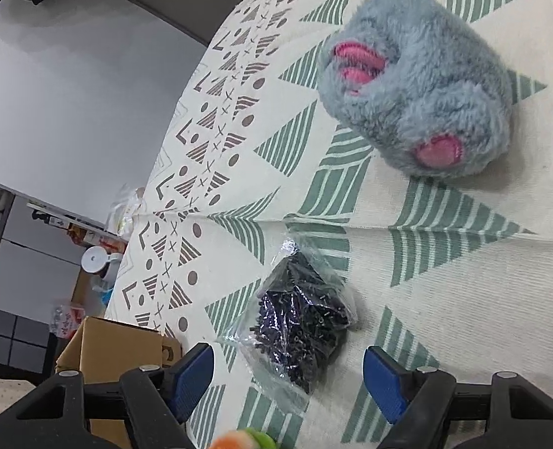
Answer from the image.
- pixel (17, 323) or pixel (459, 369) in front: pixel (459, 369)
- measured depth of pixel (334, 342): 0.178 meters
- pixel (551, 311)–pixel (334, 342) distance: 0.106 meters
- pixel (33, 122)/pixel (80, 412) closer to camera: pixel (80, 412)
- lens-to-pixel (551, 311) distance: 0.107 meters
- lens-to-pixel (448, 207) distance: 0.158 meters
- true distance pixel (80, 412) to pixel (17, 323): 3.146 meters
